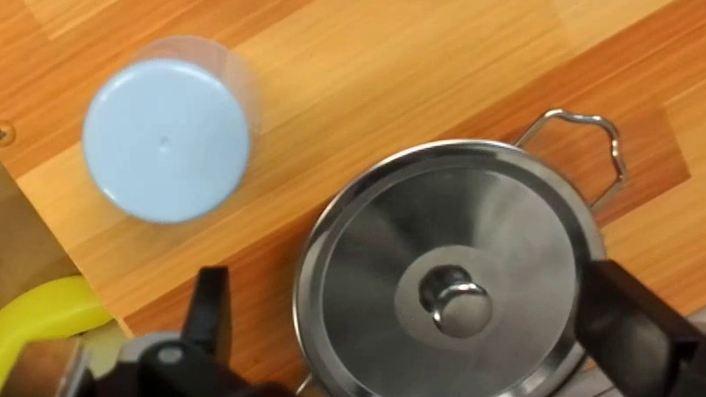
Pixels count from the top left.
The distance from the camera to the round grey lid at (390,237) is 0.21 metres.
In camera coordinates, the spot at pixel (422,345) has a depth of 0.22 metres.
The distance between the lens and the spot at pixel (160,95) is 0.15 metres.
